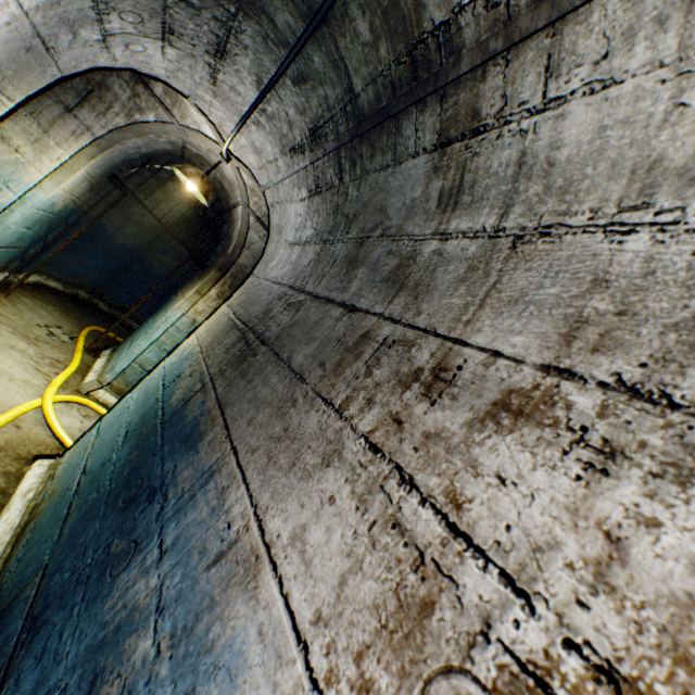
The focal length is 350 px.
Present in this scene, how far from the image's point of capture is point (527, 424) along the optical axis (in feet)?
2.05

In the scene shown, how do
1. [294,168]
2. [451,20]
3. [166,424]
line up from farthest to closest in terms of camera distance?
[294,168], [166,424], [451,20]

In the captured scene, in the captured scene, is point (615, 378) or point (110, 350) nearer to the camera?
point (615, 378)

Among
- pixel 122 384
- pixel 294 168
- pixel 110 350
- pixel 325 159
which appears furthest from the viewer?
pixel 110 350

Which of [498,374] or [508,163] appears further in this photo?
[508,163]

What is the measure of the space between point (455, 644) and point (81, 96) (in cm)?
518

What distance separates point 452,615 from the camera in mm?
507

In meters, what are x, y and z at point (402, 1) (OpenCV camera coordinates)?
(0.18, -1.15, 1.16)

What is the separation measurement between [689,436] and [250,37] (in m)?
2.47

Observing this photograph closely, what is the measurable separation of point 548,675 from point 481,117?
1265 millimetres

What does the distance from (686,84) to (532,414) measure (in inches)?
26.3

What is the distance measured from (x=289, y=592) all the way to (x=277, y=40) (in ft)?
7.60

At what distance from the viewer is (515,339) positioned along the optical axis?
0.75m

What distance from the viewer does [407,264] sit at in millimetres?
1233

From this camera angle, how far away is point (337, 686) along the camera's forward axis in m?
0.53

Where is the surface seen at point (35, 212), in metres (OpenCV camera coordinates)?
(-3.48, -1.51, 3.88)

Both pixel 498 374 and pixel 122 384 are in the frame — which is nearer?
pixel 498 374

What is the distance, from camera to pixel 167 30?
204 centimetres

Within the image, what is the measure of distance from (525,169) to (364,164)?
0.94 meters

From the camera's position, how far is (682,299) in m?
0.56

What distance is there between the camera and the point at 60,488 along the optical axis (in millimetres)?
2148

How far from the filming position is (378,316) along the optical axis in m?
1.19

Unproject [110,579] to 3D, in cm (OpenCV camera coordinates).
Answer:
(-76, 74, 112)
